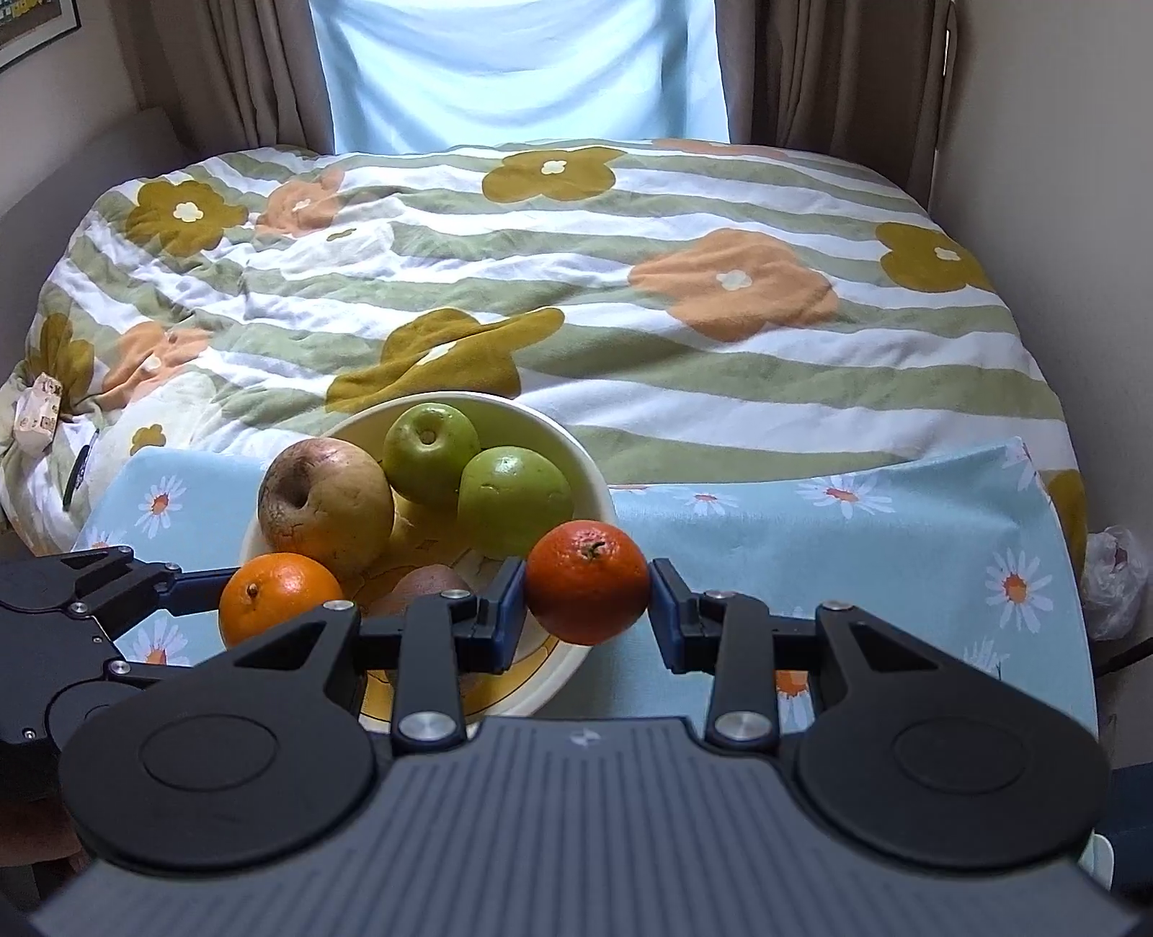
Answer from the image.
Looking at the picture, what's the actual width of the small red fruit?
Answer:
About 30 mm across.
which is deeper the small red fruit or the floral bedspread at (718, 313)
Answer:
That's the floral bedspread.
Calculate the distance from the large orange at (270, 590) to the small red fruit at (586, 574).
Answer:
Roughly 138 mm in a straight line.
Could you check which is nearer to the camera, the large orange at (270, 590) or the wrinkled brownish apple at (326, 496)?
Answer:
That would be the large orange.
